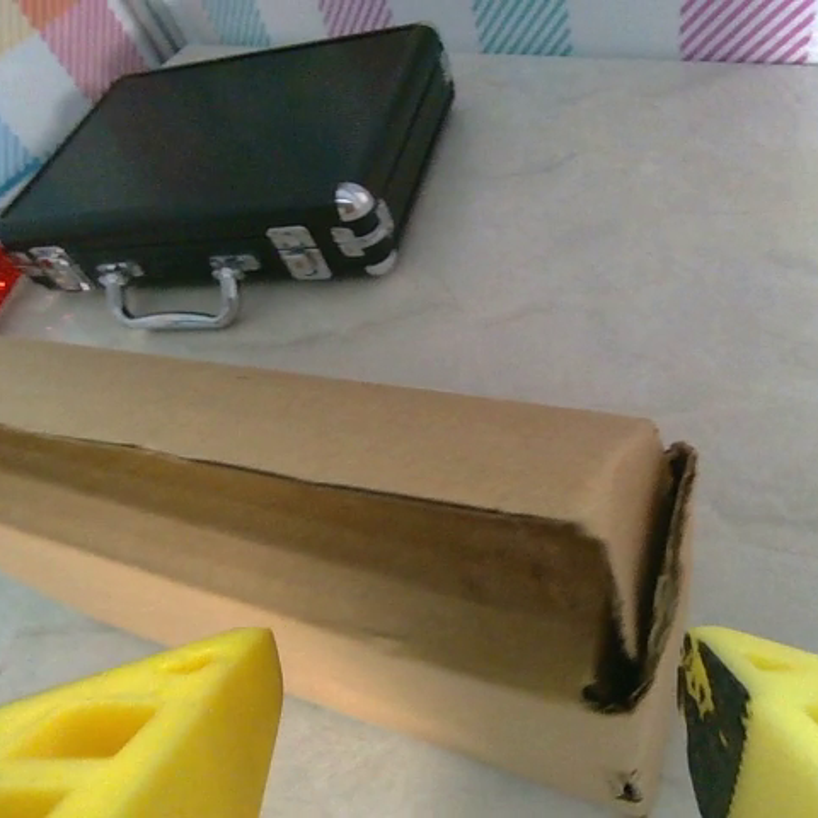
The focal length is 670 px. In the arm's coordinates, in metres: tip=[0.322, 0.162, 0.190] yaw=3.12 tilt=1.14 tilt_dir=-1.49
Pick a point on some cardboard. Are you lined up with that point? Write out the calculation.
Cardboard: at (462, 566)
Spot straight below the gripper: below the picture
Error right in the picture ≈ -0.002 m
Error up in the picture ≈ 0.016 m
Picture right, in the arm's axes = (cos(yaw), sin(yaw)) = (cos(3.12), sin(3.12)) = (-1.000, 0.022)
Picture up, in the arm's axes = (-sin(yaw), cos(yaw)) = (-0.022, -1.000)
Move = error right × picture right + error up × picture up = -0.002 × (-1.000, 0.022) + 0.016 × (-0.022, -1.000) = (0.002, -0.016) m
Target = tip + move = (0.322, 0.162) + (0.002, -0.016) = (0.324, 0.146) m
Length of the move = √(0.002² + (-0.016)²) = 0.016 m
Lined up (within 0.02 m)? 0.016 < 0.02, so yes
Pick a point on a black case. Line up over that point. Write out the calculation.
Black case: at (273, 162)
Spot straight below the gripper: below the picture
Error right in the picture ≈ -0.148 m
Error up in the picture ≈ 0.347 m
Picture right, in the arm's axes = (cos(yaw), sin(yaw)) = (cos(3.12), sin(3.12)) = (-1.000, 0.022)
Picture up, in the arm's axes = (-sin(yaw), cos(yaw)) = (-0.022, -1.000)
Move = error right × picture right + error up × picture up = -0.148 × (-1.000, 0.022) + 0.347 × (-0.022, -1.000) = (0.140, -0.350) m
Target = tip + move = (0.322, 0.162) + (0.140, -0.350) = (0.462, -0.188) m
Length of the move = √(0.140² + (-0.350)²) = 0.377 m
Lined up to begin with (within 0.02 m)? 0.377 ≥ 0.02, so no
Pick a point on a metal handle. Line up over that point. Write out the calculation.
Metal handle: at (118, 276)
Spot straight below the gripper: below the picture
Error right in the picture ≈ -0.275 m
Error up in the picture ≈ 0.321 m
Picture right, in the arm's axes = (cos(yaw), sin(yaw)) = (cos(3.12), sin(3.12)) = (-1.000, 0.022)
Picture up, in the arm's axes = (-sin(yaw), cos(yaw)) = (-0.022, -1.000)
Move = error right × picture right + error up × picture up = -0.275 × (-1.000, 0.022) + 0.321 × (-0.022, -1.000) = (0.268, -0.327) m
Target = tip + move = (0.322, 0.162) + (0.268, -0.327) = (0.590, -0.165) m
Length of the move = √(0.268² + (-0.327)²) = 0.423 m
Lined up to begin with (within 0.02 m)? 0.423 ≥ 0.02, so no
